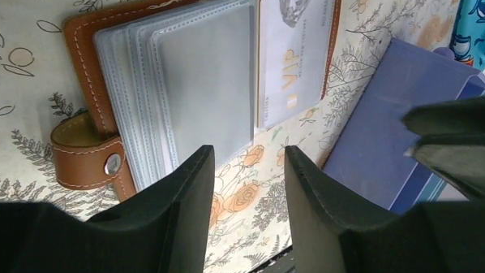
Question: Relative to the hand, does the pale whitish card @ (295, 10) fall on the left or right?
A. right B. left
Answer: A. right

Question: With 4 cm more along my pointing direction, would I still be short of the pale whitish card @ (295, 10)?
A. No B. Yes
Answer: B. Yes

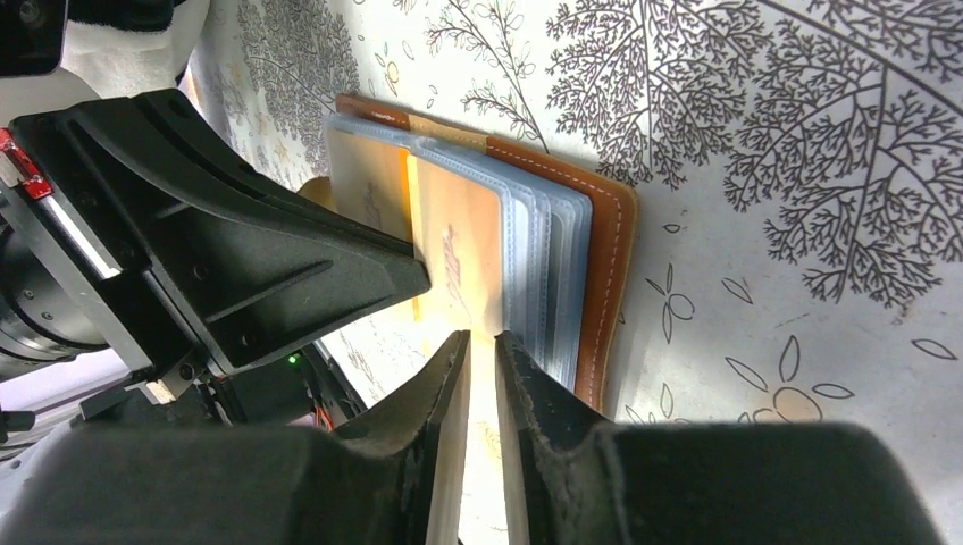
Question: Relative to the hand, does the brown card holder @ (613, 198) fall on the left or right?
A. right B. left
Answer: A. right

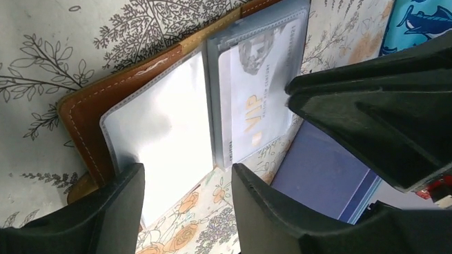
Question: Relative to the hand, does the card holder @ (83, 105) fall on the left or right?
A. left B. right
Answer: A. left

